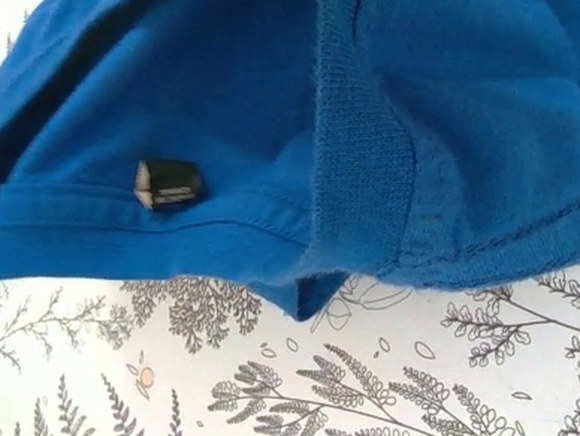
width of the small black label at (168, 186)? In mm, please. 19 mm.
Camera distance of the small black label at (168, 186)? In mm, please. 169 mm.
